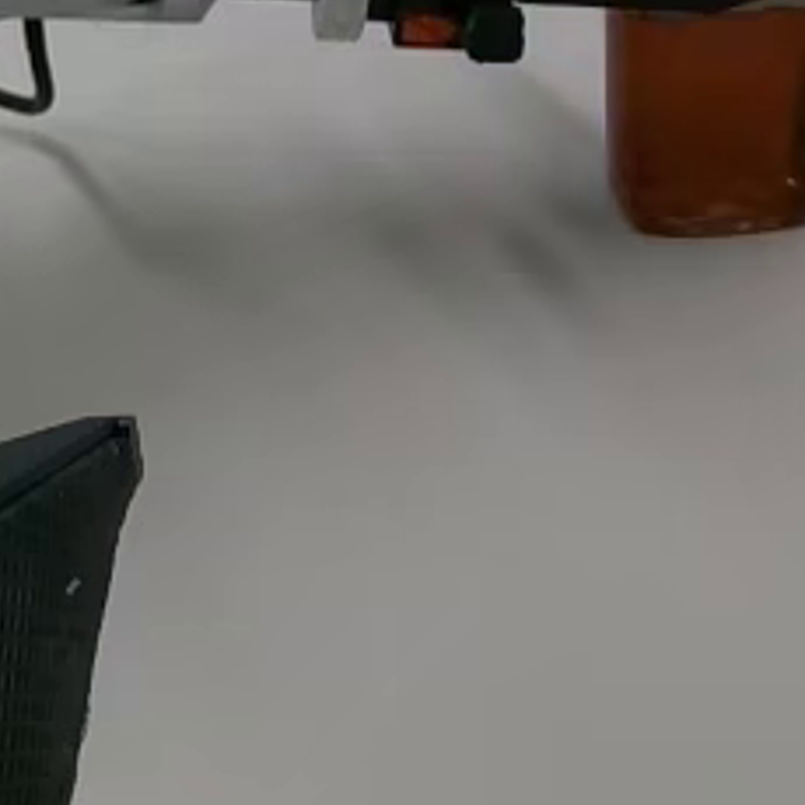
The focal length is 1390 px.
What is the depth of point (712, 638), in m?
0.24
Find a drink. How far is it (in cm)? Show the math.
Pixel: (719, 103)
Opposite edges: (733, 15), (733, 232)
Span in pixels = 232 − 15 = 217 px
True span ≈ 5.6 cm
Depth = focal length × true span / span in pixels = 1390 × 5.6 / 217 = 35.9 cm
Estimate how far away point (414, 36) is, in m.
0.33
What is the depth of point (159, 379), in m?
0.31
